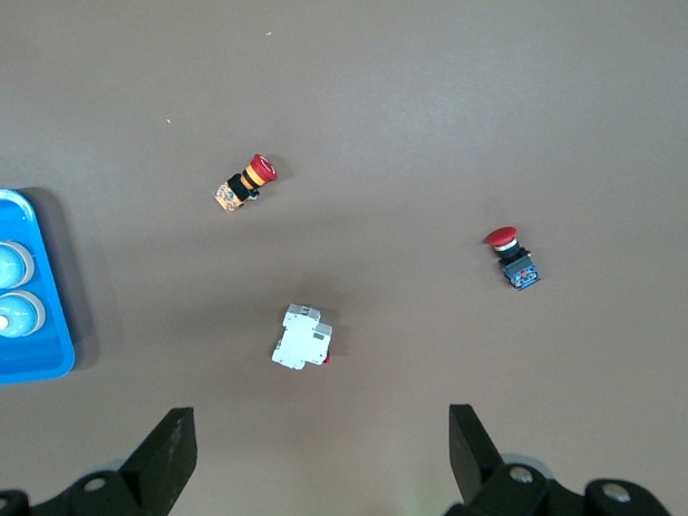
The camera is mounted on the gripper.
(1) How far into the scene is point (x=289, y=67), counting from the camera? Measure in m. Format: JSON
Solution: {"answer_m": 0.529}
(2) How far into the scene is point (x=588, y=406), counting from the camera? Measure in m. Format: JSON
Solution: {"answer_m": 0.614}
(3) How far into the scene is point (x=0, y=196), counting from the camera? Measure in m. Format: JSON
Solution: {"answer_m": 0.544}
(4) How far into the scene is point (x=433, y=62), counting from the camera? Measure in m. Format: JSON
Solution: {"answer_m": 0.520}
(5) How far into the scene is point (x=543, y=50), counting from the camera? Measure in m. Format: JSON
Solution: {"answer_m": 0.511}
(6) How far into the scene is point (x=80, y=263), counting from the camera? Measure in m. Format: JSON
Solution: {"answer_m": 0.598}
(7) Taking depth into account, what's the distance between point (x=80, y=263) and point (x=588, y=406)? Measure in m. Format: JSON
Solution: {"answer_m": 0.746}
